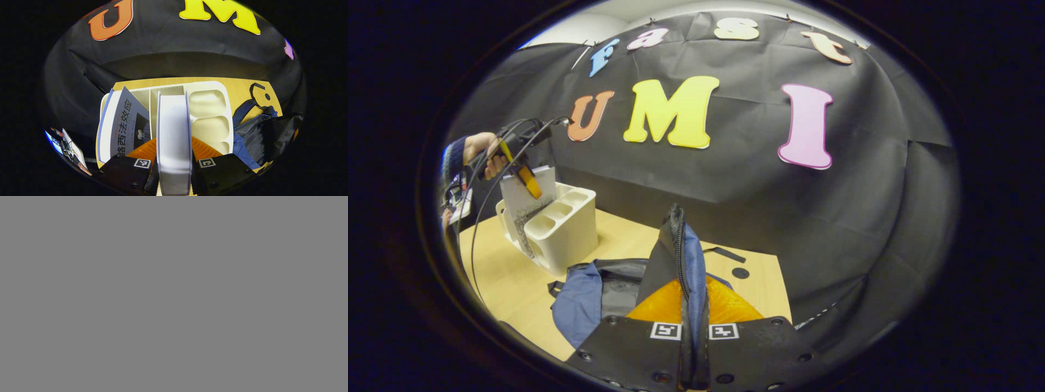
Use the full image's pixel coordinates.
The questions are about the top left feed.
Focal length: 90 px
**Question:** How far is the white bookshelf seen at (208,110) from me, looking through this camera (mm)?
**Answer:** The camera is 188 millimeters from the white bookshelf seen at (208,110).

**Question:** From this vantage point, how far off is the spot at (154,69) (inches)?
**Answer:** That's 16.7 inches.

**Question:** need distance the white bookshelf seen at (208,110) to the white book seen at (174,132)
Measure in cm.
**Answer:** ~11.4 centimeters

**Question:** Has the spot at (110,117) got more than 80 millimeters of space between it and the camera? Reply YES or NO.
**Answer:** YES

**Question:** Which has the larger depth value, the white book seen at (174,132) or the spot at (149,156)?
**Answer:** It would be the white book seen at (174,132).

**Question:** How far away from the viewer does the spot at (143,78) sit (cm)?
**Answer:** Around 48.2 centimeters.

